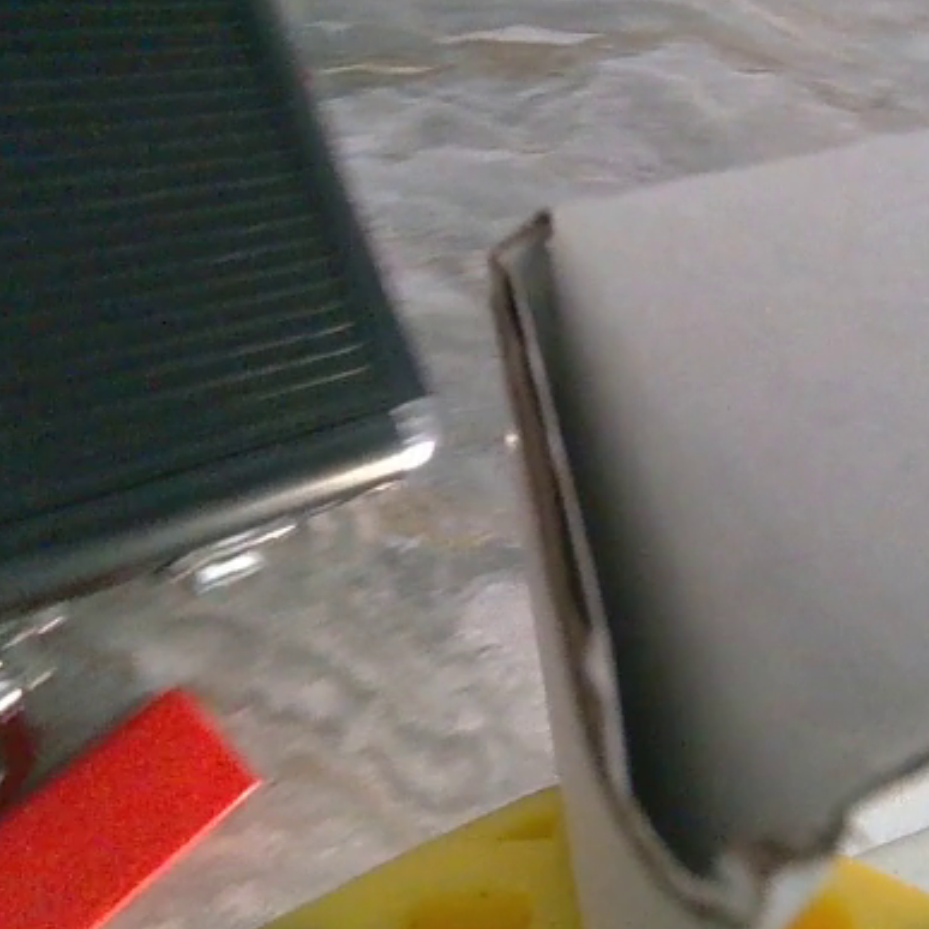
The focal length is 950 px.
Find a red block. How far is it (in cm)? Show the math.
Position in the image: (56, 867)
Edge pixels: (41, 787), (135, 893)
Size in pixels = sqrt((135 - 41)**2 + (893 - 787)**2) = 142 px
True size ~ 3.0 cm
Distance from the camera = focal length * true size / size in pixels = 950 * 3.0 / 142 = 20.1 cm
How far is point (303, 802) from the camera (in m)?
0.246
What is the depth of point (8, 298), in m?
0.171
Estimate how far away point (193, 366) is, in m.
0.188
